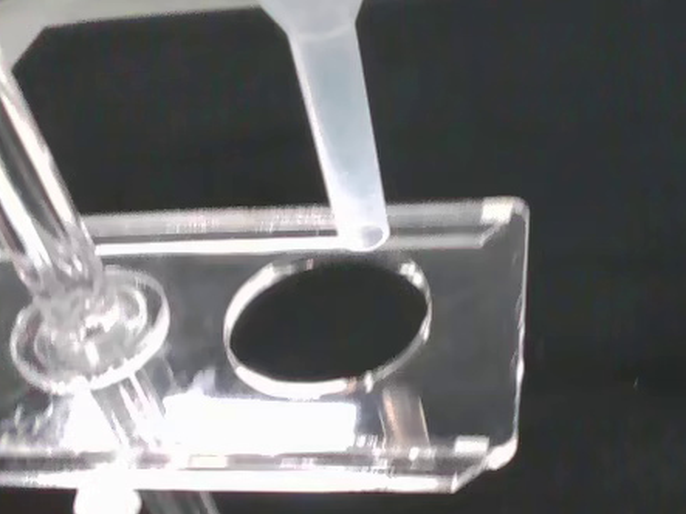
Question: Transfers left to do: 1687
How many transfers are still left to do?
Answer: There are 1687 transfers left to do.

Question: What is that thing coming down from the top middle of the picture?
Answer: It is a translucent whitish piece with a narrow, rounded tip, possibly a gripper finger.

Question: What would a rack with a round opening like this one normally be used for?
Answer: Holding something upright, such as labware

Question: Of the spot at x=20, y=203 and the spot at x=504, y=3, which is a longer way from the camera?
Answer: The spot at x=504, y=3.

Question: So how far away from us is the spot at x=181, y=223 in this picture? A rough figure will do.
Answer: 232 mm.

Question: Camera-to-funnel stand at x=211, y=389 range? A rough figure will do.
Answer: 202 mm.

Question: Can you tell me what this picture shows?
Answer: A clear plastic holder with a round hole sits against a black background, with a transparent tube-like piece on the left and a translucent whitish finger-like piece reaching in from the top.

